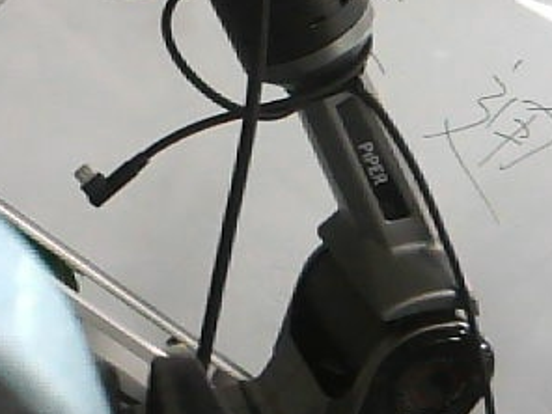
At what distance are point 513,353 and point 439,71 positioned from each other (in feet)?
1.47

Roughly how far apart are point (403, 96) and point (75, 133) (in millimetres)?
399

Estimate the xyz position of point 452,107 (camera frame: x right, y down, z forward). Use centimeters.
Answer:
(21.2, -12.2, 117.2)

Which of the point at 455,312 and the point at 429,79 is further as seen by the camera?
the point at 429,79

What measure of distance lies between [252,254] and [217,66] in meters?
0.26

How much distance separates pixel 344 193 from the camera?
42.8 centimetres

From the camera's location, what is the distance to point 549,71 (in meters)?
1.19

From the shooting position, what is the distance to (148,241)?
3.723 ft

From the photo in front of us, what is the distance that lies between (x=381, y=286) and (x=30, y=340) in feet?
1.19

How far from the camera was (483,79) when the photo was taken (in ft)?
3.83

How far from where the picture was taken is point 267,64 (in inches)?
15.19

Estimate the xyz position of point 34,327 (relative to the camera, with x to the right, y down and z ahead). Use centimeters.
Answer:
(-2.0, 1.0, 7.5)

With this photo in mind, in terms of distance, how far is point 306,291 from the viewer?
18.55 inches

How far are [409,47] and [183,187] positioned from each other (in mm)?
314

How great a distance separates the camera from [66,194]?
1079mm

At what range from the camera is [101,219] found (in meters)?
1.11

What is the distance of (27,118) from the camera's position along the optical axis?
1024 millimetres

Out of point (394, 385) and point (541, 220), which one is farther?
point (541, 220)

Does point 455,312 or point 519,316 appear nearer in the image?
point 455,312

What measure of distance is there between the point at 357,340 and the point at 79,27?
666mm

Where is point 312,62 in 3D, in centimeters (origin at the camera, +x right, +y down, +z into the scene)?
(1.5, -6.1, 39.0)

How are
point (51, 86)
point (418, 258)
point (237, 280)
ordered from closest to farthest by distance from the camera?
point (418, 258)
point (51, 86)
point (237, 280)

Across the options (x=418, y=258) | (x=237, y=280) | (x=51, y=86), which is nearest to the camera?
(x=418, y=258)
